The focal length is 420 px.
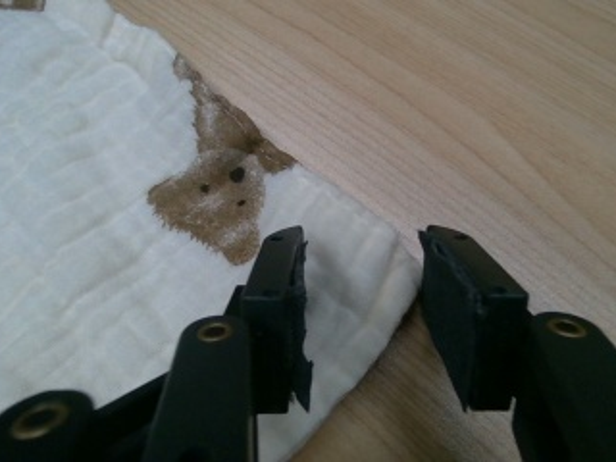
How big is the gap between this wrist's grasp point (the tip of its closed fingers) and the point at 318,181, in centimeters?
2.5

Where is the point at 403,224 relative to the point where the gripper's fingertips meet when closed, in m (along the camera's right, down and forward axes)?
(0.013, -0.008, 0.008)

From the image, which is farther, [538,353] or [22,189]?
[22,189]

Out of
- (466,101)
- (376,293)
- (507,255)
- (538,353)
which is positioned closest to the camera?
(538,353)

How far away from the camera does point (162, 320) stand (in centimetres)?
11.2

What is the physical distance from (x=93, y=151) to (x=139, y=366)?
0.07 m

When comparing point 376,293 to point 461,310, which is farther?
point 376,293

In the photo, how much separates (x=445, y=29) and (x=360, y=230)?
98mm

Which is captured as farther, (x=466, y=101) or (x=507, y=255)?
(x=466, y=101)

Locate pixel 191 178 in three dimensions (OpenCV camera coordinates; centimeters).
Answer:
(-3.5, -1.6, 13.0)

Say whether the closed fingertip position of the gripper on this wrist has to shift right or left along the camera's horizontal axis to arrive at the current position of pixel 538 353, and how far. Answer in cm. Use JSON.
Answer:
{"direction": "right", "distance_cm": 2.0}

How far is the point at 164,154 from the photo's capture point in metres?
0.13

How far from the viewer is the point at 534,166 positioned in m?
0.13

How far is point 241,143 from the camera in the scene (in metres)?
0.13

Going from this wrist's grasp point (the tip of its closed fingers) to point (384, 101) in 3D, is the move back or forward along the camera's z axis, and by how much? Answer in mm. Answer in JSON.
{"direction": "forward", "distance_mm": 27}

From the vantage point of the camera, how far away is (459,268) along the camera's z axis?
0.07 metres

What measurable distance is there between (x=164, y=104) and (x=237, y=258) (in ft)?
0.22

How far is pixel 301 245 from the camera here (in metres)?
0.09

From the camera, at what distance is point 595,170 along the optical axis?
0.407ft

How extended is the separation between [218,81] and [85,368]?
0.320 feet

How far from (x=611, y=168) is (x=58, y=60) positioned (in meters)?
0.19

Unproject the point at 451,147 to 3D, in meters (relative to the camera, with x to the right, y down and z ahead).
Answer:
(0.045, -0.026, 0.130)

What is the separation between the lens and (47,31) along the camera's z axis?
16.1cm

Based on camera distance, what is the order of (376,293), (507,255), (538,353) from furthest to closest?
(507,255) > (376,293) > (538,353)

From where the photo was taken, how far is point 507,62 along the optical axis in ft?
0.47

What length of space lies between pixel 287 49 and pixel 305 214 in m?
0.08

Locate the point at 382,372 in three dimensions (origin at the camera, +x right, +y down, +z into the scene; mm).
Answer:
(18, 35, 101)
